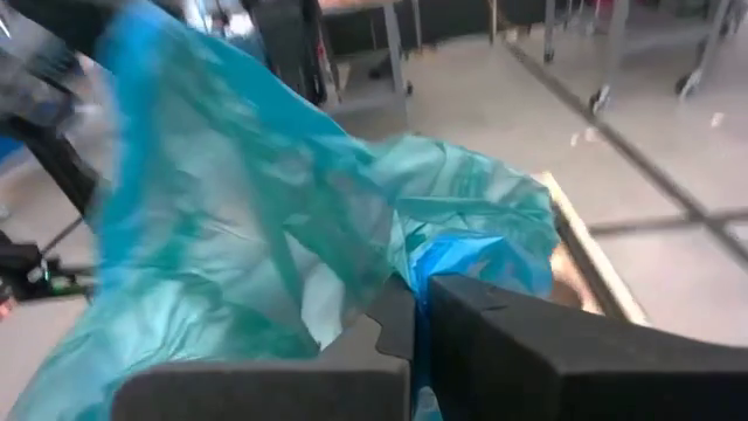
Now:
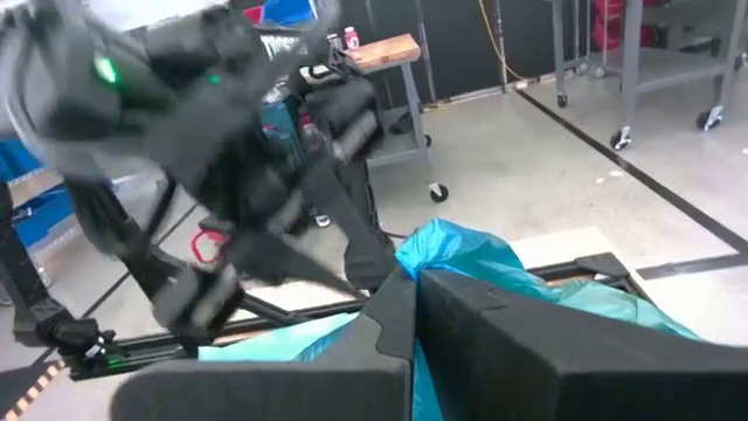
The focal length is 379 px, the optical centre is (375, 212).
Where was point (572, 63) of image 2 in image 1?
[563, 17]
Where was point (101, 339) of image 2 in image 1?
[44, 264]
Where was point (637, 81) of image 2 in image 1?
[623, 41]
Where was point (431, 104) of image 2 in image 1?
[417, 50]
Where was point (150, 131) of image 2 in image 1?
moved
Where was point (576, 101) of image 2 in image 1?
[563, 57]
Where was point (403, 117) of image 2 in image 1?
[384, 60]
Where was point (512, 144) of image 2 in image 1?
[493, 98]
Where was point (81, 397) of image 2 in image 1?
[44, 326]
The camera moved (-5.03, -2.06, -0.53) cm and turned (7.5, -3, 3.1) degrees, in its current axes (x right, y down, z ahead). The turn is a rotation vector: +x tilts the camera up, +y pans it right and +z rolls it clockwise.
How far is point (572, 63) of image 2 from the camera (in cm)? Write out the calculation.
Match in image 1: (563, 17)
Lens distortion: small
Without the rotation = (563, 17) rotated by (-7.5, 3, -3.1) degrees = (567, 62)
Shift in x = 567 - 572 = -5 px, too small to triangulate
Depth by eye ≈ 379.2 cm
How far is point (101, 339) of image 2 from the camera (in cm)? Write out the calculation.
Match in image 1: (44, 264)
Lens distortion: small
Without the rotation = (44, 264) rotated by (-7.5, 3, -3.1) degrees = (73, 330)
Shift in x = 73 - 101 = -28 px
Pixels from centre = 73 - 375 = -302 px
Depth = (focal length * move right - pixels from centre * move ahead) / shift = (379 * (-5.03) - (-302) * (-0.53)) / (-28) = (-1906.37 - 160.06) / (-28) = -2066.43 / (-28) = 73.8 cm
